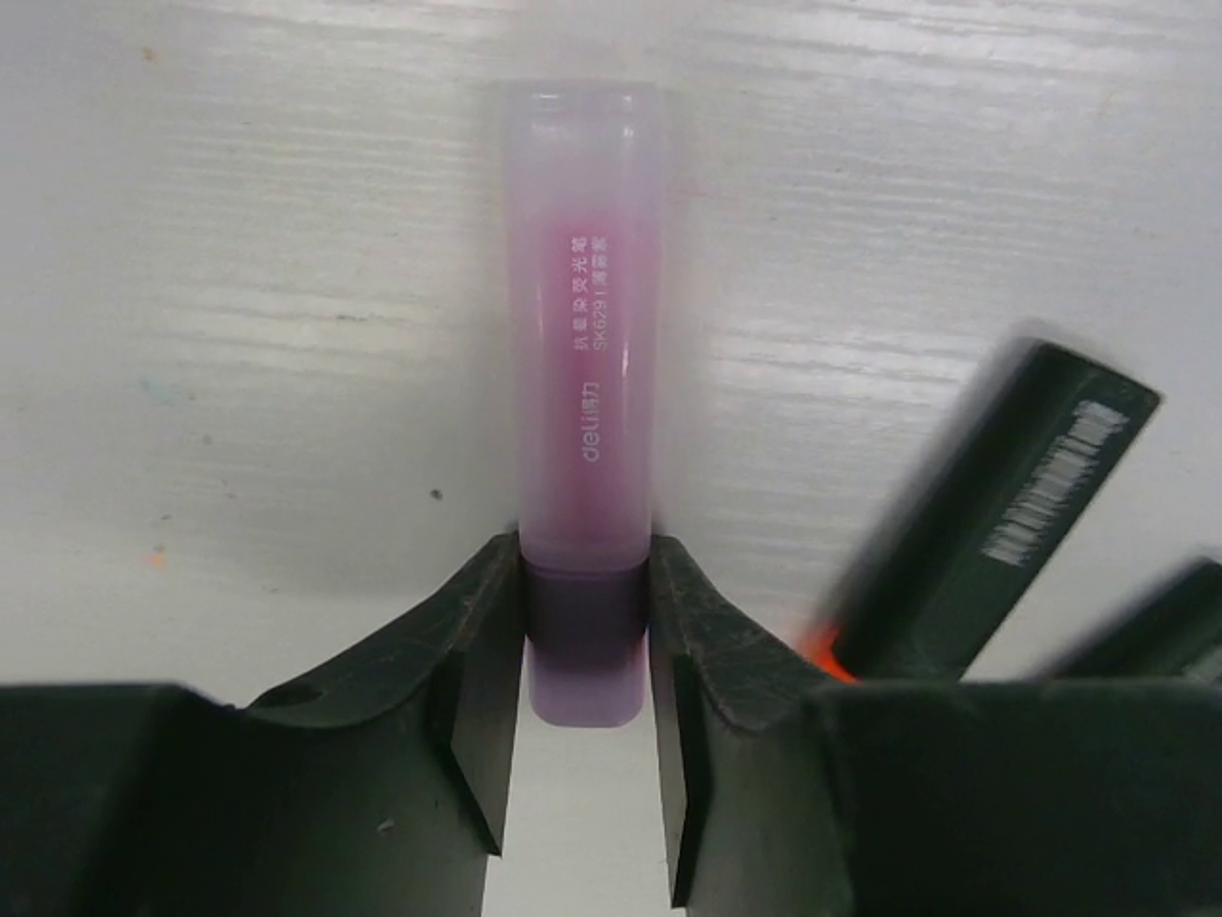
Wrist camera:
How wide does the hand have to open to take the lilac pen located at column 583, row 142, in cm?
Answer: The width of the lilac pen located at column 583, row 142 is 2.2 cm.
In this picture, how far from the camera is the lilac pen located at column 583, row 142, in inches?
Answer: Measured from the camera, the lilac pen located at column 583, row 142 is 4.2 in away.
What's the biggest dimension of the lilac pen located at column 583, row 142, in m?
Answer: Tip to tip, the lilac pen located at column 583, row 142 measures about 0.113 m.
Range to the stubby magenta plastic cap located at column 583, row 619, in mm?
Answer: Measured from the camera, the stubby magenta plastic cap located at column 583, row 619 is 138 mm away.
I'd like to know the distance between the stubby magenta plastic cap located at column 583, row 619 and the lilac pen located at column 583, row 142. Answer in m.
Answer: The distance of the stubby magenta plastic cap located at column 583, row 619 from the lilac pen located at column 583, row 142 is about 0.081 m.
